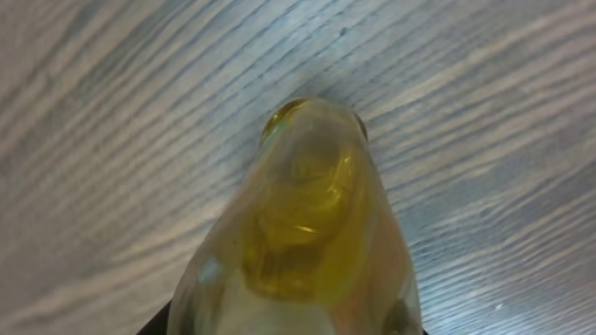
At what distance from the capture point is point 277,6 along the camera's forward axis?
18.3cm

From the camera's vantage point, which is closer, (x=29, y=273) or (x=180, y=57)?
(x=180, y=57)

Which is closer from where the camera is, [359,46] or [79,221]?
[359,46]

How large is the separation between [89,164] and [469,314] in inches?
8.68

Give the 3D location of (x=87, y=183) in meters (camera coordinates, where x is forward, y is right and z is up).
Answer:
(0.205, -0.116, -0.009)

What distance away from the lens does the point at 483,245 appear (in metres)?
0.199

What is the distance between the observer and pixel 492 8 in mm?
179

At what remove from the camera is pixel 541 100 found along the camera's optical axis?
0.606ft

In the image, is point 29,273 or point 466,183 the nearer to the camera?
point 466,183

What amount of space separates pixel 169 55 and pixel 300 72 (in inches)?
2.64

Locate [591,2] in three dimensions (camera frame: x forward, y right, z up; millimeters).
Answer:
(176, 131, 74)

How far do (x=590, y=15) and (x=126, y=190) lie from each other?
24.1 cm

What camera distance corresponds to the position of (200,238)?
0.206 metres

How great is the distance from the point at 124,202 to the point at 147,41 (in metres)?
0.086

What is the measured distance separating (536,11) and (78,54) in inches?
8.81

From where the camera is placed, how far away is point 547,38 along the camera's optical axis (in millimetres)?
180

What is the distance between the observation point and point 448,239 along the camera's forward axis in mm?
199

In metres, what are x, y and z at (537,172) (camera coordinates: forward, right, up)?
(0.191, 0.117, -0.003)

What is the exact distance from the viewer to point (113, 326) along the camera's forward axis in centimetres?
21.9

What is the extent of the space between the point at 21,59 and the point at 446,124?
0.222 meters

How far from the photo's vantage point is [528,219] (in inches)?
7.68
